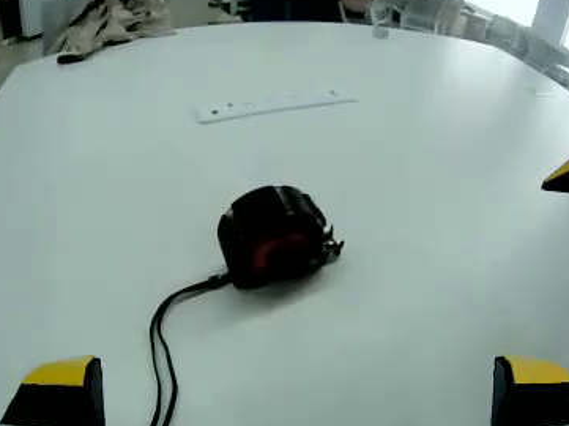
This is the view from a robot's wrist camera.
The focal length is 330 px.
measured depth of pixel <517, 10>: 3445 millimeters
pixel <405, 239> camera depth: 348 millimeters
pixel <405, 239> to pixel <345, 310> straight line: 118 millimeters
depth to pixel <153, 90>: 553 millimeters
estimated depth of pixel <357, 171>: 428 millimeters
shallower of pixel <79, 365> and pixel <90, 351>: Pixel <79, 365>
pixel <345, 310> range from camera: 282 millimeters
